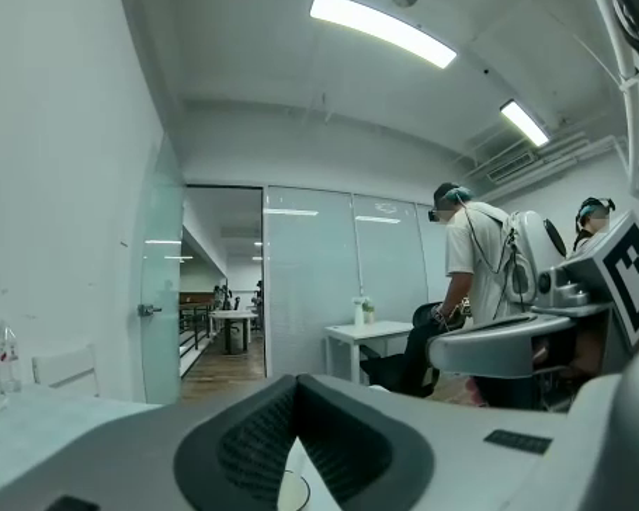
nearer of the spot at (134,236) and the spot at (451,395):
the spot at (134,236)
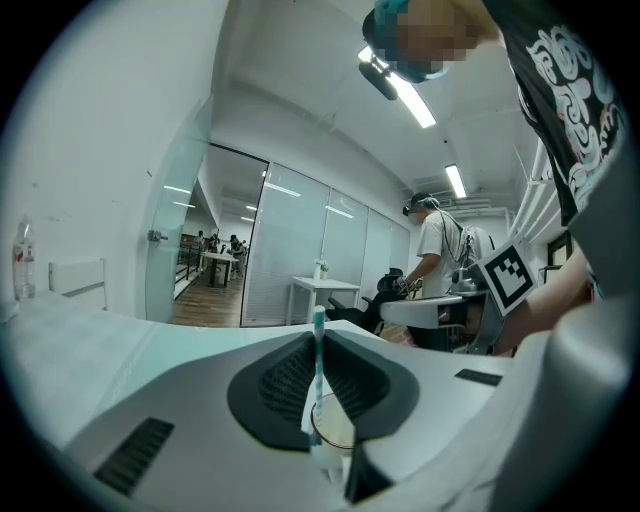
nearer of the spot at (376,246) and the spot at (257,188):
the spot at (257,188)
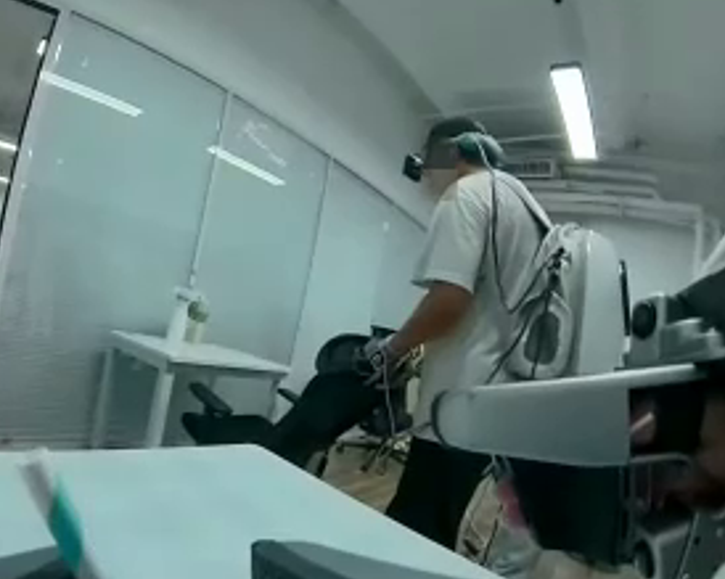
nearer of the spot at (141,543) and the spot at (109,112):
the spot at (141,543)
